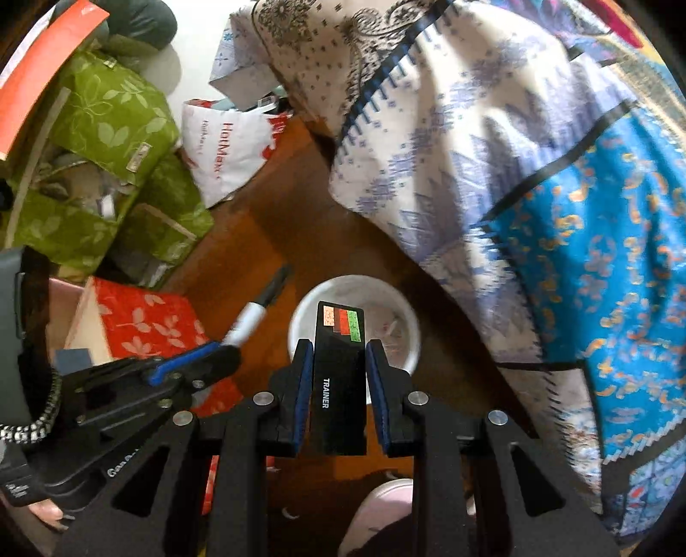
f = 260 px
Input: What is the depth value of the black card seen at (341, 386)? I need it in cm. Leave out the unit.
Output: 11
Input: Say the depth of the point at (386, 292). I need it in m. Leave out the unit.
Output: 0.36
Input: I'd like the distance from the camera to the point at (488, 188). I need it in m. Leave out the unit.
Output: 0.13
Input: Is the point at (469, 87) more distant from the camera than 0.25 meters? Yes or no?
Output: No.
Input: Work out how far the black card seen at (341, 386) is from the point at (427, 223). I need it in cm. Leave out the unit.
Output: 13
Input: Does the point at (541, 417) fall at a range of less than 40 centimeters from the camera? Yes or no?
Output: Yes.
